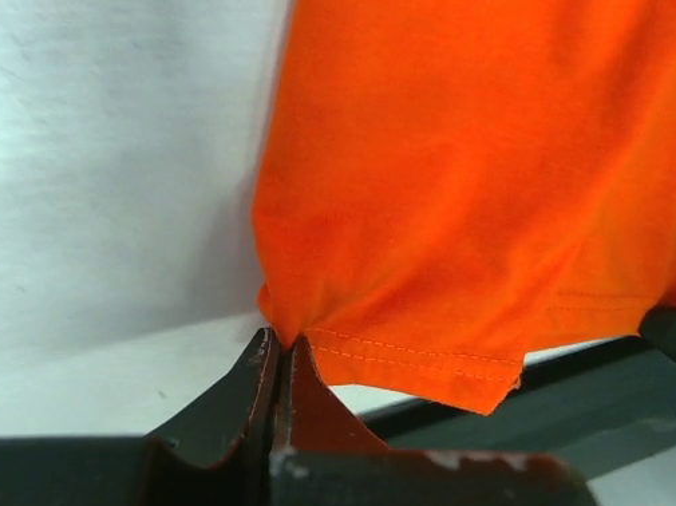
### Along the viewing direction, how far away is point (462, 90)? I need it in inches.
5.5 in or so.

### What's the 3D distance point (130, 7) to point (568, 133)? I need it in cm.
That's roughly 12.0 cm.

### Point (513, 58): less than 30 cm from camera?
Yes.

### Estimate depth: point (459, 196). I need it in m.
Its depth is about 0.156 m.

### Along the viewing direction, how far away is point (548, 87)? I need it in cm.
Roughly 14.9 cm from the viewpoint.

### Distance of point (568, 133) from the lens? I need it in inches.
It's about 6.2 in away.

